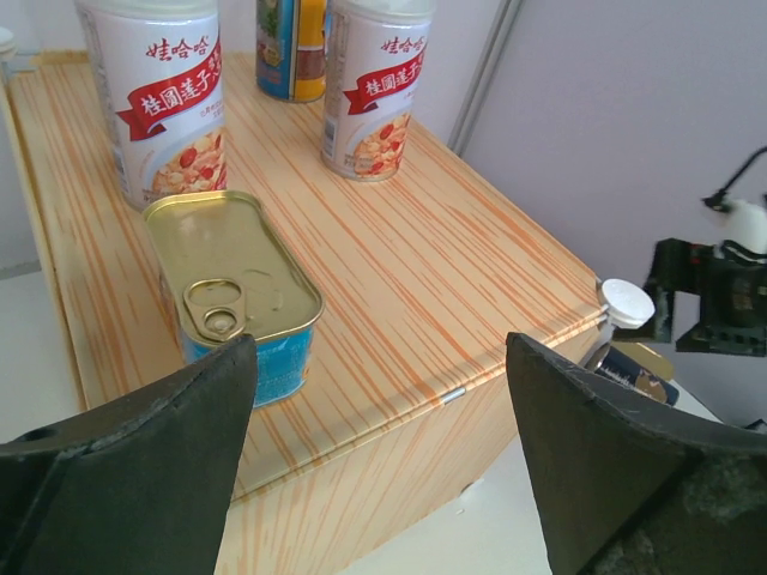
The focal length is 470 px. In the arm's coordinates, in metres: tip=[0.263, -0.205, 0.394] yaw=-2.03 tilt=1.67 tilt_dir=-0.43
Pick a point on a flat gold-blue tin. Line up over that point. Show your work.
Flat gold-blue tin: pixel (234, 288)
Spot straight below the gripper: (338, 457)
Offset right in the picture: about -0.055 m
Offset up in the picture: about 0.041 m
Picture right, in the arm's axes = (cos(yaw), sin(yaw)) = (cos(-2.03), sin(-2.03)) = (-0.443, -0.896)
Picture up, in the arm's axes = (-sin(yaw), cos(yaw)) = (0.896, -0.443)
Move = offset right * picture right + offset up * picture up = -0.055 * (-0.443, -0.896) + 0.041 * (0.896, -0.443) = (0.061, 0.031) m
New position = tip + move = (0.263, -0.205) + (0.061, 0.031) = (0.324, -0.174) m
Length of the move = sqrt(0.061^2 + 0.031^2) = 0.068 m
Lined up before moving (within 0.02 m)? 0.068 >= 0.02, so no
